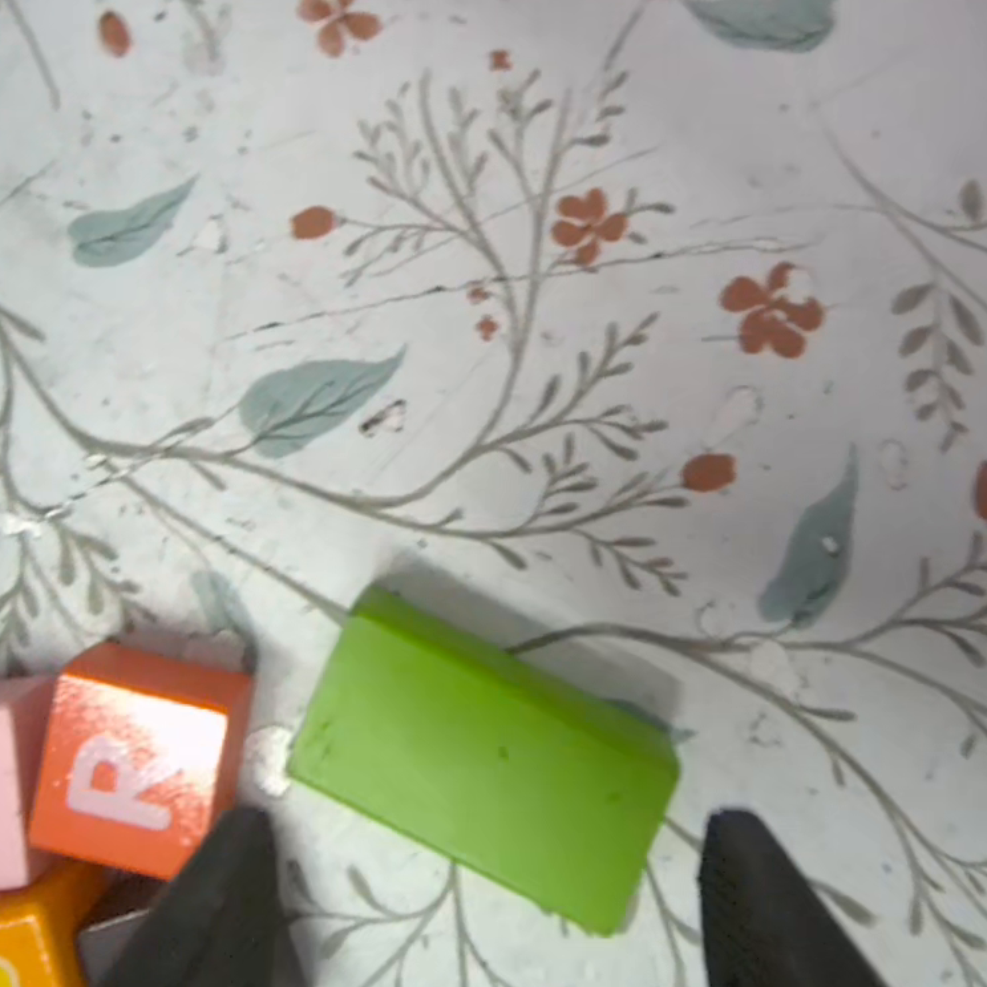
Please report the distance between the lens and the green block @ (512, 769).
14.6 centimeters.

Please tell me how long the green block @ (512, 769) is.
5.9 centimeters.

